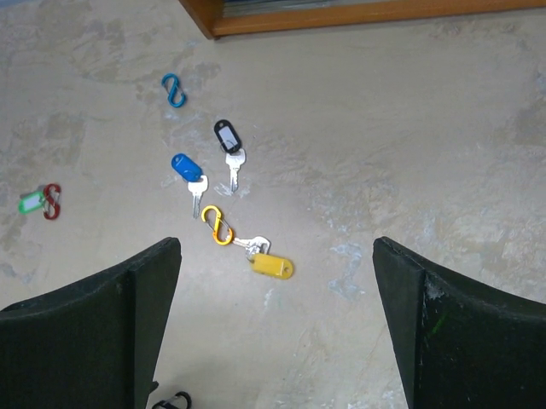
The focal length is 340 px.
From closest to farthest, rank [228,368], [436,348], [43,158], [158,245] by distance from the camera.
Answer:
[436,348] → [158,245] → [228,368] → [43,158]

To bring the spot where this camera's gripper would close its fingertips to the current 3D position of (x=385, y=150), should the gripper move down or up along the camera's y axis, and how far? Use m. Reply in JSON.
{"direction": "up", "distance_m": 0.078}

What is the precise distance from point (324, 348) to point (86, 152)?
40.2 cm

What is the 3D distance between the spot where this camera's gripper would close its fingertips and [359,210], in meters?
0.219

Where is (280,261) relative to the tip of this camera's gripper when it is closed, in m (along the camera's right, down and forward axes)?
(0.003, 0.040, 0.209)

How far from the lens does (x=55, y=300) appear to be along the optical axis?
0.262 feet

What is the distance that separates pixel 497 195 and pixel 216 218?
0.957ft

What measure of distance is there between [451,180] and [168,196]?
0.320 meters

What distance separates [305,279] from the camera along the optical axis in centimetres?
35.3

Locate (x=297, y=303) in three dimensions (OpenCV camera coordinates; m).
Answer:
(0.020, 0.099, 0.351)

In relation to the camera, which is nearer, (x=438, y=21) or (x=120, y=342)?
(x=120, y=342)

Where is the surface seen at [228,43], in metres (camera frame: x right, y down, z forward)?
(-0.065, -0.215, 0.430)

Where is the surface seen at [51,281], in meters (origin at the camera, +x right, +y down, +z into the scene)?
(-0.302, 0.097, 0.441)

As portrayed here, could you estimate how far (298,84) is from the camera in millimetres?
394

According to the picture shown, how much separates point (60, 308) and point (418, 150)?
1.126ft

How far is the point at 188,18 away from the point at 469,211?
427 mm

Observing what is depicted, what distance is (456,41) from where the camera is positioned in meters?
0.353

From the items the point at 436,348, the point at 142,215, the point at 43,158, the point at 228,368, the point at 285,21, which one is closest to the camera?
the point at 436,348

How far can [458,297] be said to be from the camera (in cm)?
8.0

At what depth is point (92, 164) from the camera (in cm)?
45.6

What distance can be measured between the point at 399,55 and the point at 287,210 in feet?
0.692

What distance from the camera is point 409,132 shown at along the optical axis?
350 millimetres

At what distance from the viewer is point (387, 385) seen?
31.5cm

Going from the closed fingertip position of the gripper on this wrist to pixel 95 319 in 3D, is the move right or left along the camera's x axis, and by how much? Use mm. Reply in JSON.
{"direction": "left", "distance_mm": 44}

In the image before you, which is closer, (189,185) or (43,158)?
(189,185)

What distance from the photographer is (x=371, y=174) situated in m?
0.353

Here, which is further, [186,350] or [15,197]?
[15,197]
